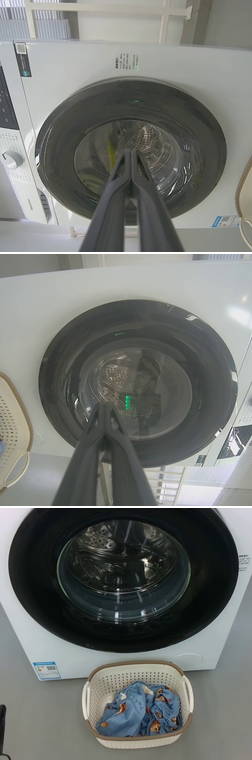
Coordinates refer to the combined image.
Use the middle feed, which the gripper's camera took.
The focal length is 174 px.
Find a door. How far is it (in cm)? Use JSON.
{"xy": [61, 394], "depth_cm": 42.9}
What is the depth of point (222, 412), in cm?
39.0
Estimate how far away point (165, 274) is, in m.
0.299
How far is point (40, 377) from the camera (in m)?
0.412
